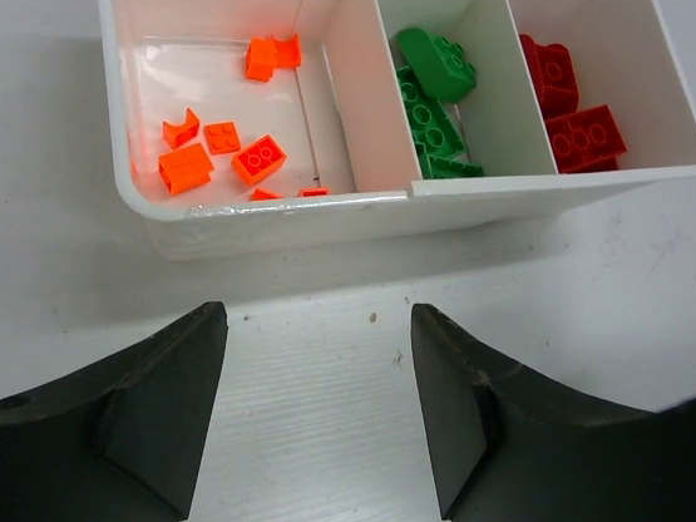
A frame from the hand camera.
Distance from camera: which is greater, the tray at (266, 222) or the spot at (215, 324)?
tray at (266, 222)
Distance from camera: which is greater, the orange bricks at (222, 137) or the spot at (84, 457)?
orange bricks at (222, 137)
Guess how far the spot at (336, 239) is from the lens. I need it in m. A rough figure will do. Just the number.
0.26
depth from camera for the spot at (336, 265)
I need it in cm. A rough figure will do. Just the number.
27
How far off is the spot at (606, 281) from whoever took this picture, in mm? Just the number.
348
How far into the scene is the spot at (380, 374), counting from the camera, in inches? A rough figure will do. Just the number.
10
